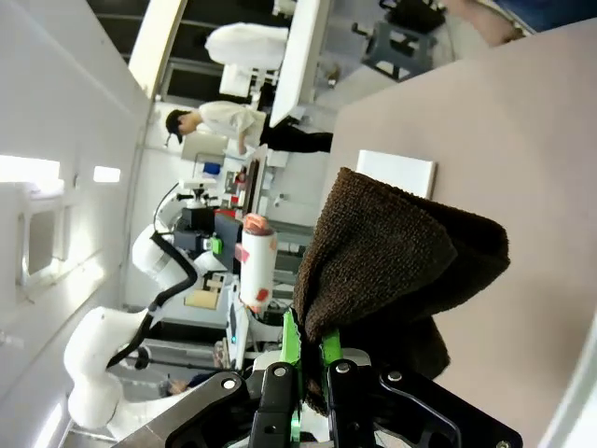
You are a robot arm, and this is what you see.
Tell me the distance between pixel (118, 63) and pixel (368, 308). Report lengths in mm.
4309
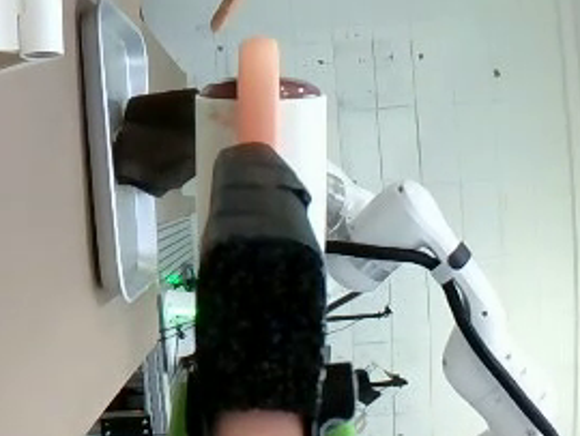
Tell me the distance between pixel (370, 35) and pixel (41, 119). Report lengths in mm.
3473
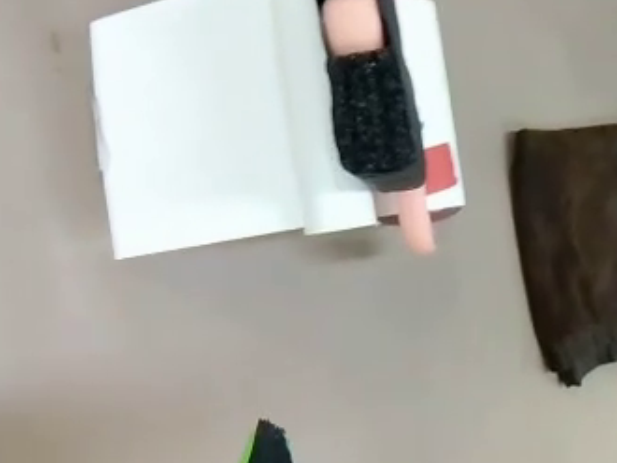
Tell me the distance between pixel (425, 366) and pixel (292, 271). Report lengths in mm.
95
